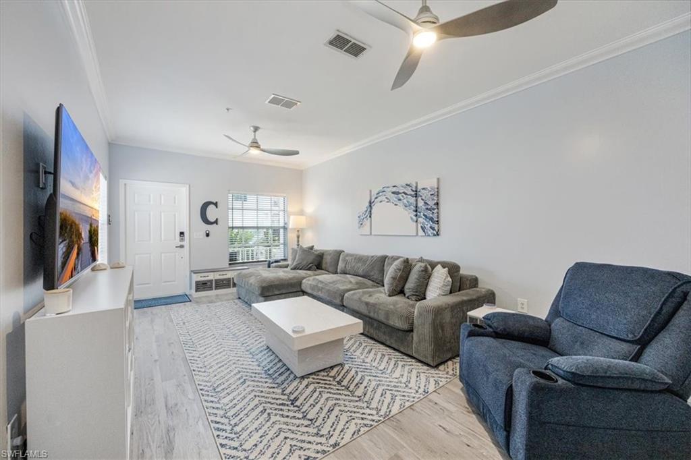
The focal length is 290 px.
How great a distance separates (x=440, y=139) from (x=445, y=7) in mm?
1920

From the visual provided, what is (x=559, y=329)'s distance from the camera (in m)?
2.02

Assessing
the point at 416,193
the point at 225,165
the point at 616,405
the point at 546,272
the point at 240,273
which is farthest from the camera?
the point at 225,165

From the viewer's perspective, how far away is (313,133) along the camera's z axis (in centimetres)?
449

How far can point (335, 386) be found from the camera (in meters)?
2.31

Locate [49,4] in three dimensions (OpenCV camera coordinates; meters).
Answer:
(-1.65, -1.26, 1.61)

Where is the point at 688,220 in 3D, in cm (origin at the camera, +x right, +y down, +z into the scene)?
(246, -7, 206)

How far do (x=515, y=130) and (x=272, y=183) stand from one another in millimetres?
4779

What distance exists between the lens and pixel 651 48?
222 centimetres

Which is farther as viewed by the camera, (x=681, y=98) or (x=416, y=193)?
(x=416, y=193)

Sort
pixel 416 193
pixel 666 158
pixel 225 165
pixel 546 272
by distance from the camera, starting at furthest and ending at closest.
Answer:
1. pixel 225 165
2. pixel 416 193
3. pixel 546 272
4. pixel 666 158

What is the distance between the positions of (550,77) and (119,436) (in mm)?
4039

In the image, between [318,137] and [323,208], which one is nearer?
[318,137]

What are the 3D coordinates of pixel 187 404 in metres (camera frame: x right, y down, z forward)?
(-1.14, 1.25, 2.07)

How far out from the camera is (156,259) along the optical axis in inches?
203

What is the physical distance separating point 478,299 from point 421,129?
2377mm

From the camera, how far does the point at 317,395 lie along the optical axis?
85.7 inches

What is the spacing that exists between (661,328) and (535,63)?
228 cm

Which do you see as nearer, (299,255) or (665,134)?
(665,134)

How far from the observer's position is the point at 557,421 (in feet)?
4.39

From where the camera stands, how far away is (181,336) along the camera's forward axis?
3316 mm

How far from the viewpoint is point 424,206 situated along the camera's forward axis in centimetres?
391

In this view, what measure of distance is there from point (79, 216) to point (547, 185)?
3722 mm
